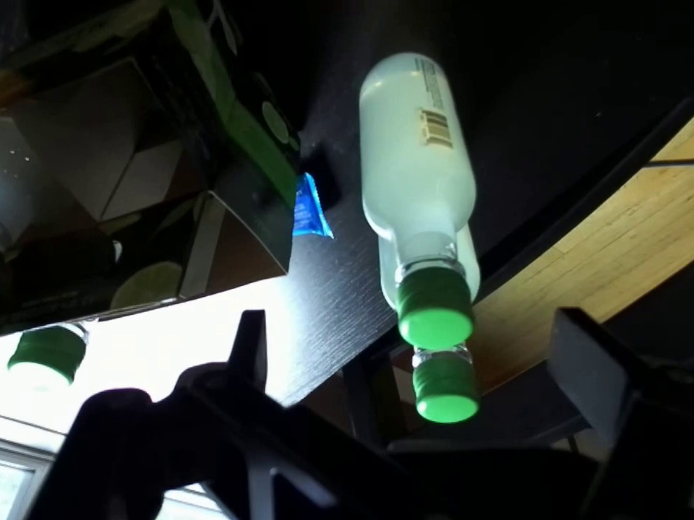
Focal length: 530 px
depth of the point at column 534, row 130
Options: 31.0 centimetres | 76.9 centimetres | 19.7 centimetres | 48.9 centimetres
-> 31.0 centimetres
Tell me the distance from the viewpoint to the point at column 368, row 406.
Options: 80.0 centimetres | 49.5 centimetres
-> 49.5 centimetres
What depth does the camera see the point at column 262, row 170 at?
Options: 24.1 centimetres | 60.7 centimetres | 38.3 centimetres | 15.2 centimetres
-> 24.1 centimetres
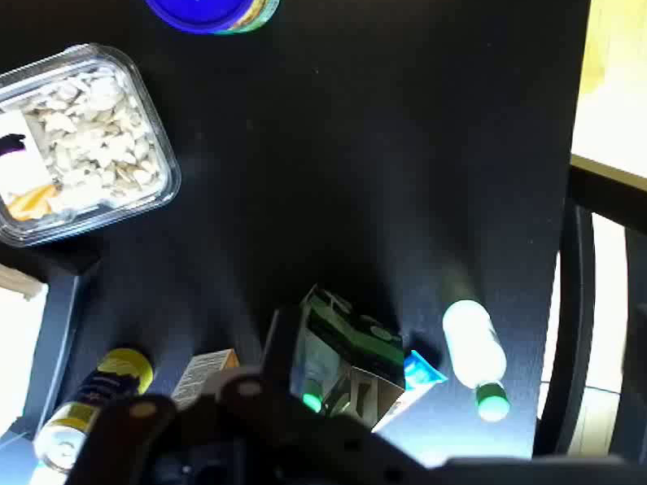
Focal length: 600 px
depth of the point at column 266, row 306
Options: 15.5 centimetres | 63.0 centimetres | 31.2 centimetres | 7.7 centimetres
-> 63.0 centimetres
Tell me the distance from the viewpoint to the point at column 609, row 368.
Options: 606.3 centimetres | 141.1 centimetres | 292.5 centimetres
-> 141.1 centimetres
What depth does the camera see the point at column 357, row 39 at?
Options: 53.9 centimetres | 93.8 centimetres
-> 53.9 centimetres
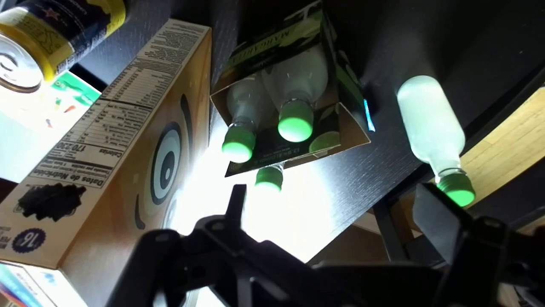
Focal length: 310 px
depth of the point at column 213, row 178
Options: 17.5 centimetres | 52.6 centimetres | 25.2 centimetres | 36.4 centimetres
-> 52.6 centimetres
Tell me the distance from the viewpoint to the point at column 518, row 134.
Options: 126.8 centimetres | 78.6 centimetres | 48.8 centimetres | 30.2 centimetres
-> 126.8 centimetres
What depth does the camera see the point at column 325, row 103 at?
Options: 27.1 centimetres | 13.8 centimetres | 103.8 centimetres | 53.0 centimetres
-> 27.1 centimetres
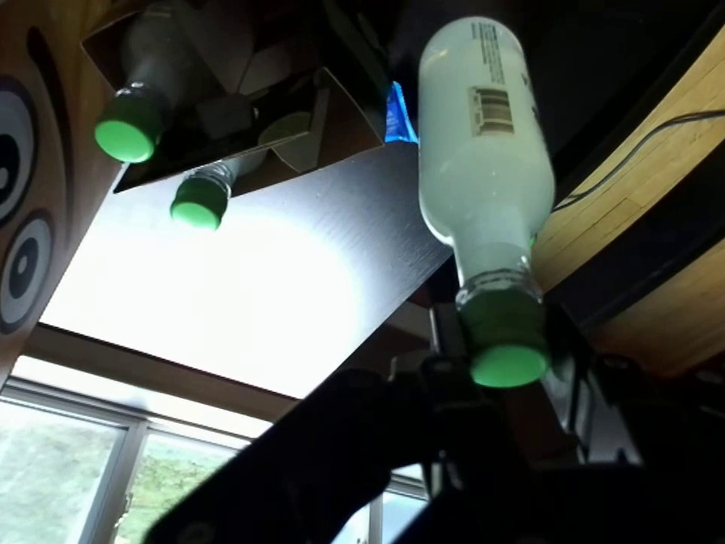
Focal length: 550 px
depth of the point at column 99, row 301
Options: 41.8 centimetres | 60.7 centimetres
-> 60.7 centimetres
Tell me the distance from the viewpoint to the point at column 593, row 60.
Options: 37.6 centimetres | 20.3 centimetres
-> 37.6 centimetres
What depth does the camera see the point at column 447, row 187 at?
Options: 9.6 centimetres | 19.2 centimetres | 38.4 centimetres | 76.7 centimetres
-> 19.2 centimetres
